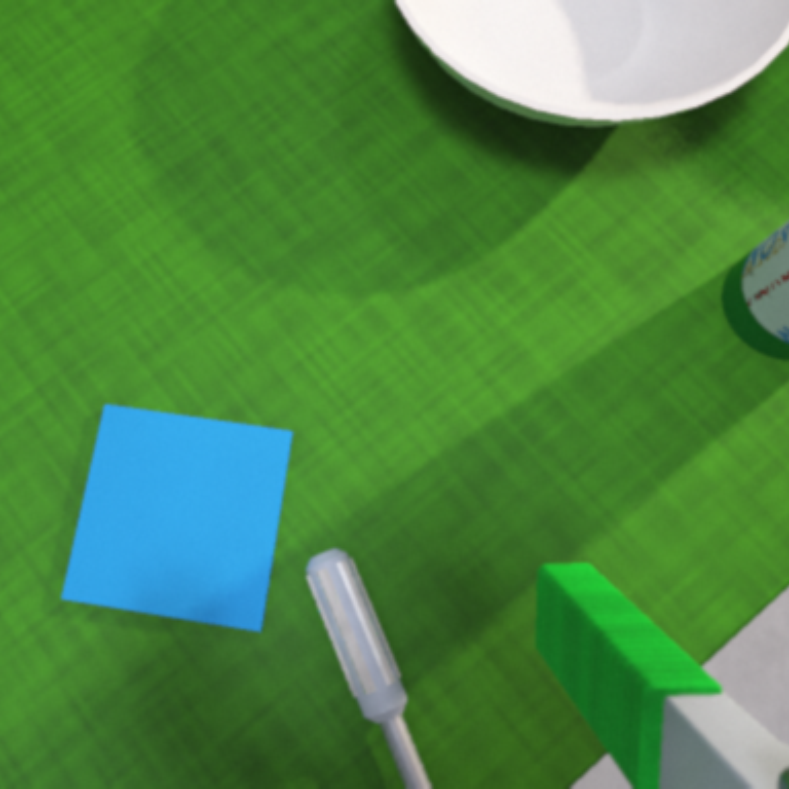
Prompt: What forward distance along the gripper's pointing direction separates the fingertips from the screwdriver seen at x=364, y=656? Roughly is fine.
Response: 110 millimetres in the pointing direction.

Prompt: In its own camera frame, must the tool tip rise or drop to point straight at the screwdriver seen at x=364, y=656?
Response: Down, in the image.

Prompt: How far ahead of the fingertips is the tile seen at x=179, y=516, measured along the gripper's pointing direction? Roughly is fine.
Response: Close to 142 millimetres.

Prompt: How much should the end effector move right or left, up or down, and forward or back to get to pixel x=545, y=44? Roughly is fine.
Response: 119 millimetres to the right, 152 millimetres up and 213 millimetres forward, gripper frame.

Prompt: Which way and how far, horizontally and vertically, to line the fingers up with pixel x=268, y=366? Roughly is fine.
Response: It needs 4 millimetres to the right and 22 millimetres up.

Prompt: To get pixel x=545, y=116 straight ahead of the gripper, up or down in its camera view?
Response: Move up in the image.

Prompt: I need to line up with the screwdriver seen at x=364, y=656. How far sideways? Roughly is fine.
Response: 36 millimetres to the right, roughly.

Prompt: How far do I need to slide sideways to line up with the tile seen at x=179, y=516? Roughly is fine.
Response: About 28 millimetres to the left, I think.

